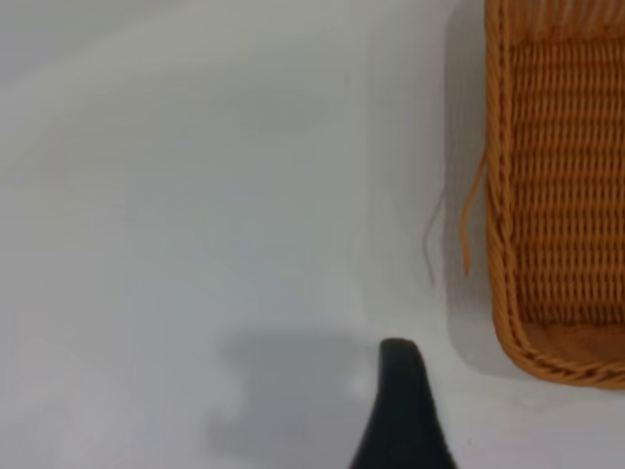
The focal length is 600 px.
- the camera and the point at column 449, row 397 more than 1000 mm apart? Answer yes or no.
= No
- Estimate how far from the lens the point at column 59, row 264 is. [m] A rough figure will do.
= 0.46
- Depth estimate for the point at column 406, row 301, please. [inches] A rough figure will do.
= 17
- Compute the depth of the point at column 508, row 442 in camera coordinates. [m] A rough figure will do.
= 0.42
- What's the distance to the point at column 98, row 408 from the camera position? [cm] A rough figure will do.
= 43
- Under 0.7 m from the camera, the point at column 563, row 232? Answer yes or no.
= Yes
